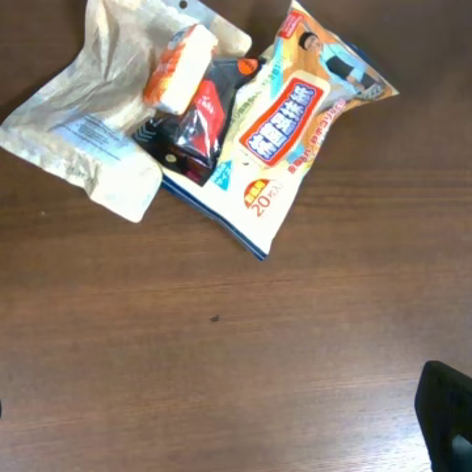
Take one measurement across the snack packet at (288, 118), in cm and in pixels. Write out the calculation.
Physical size ≈ 20.0 cm
Endpoints: (211, 217), (347, 45)
Size in pixels = √((347 − 211)² + (217 − 45)²) = 219 px
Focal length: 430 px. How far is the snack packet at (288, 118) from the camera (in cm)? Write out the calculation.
Depth = focal length × physical size / size in pixels = 430 × 20.0 / 219 = 39.3 cm
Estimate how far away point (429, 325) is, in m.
0.415
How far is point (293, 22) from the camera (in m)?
0.403
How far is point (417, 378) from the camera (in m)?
0.407
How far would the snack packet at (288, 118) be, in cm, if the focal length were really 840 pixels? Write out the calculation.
Depth = focal length × physical size / size in pixels = 840 × 20.0 / 219 = 76.7 cm
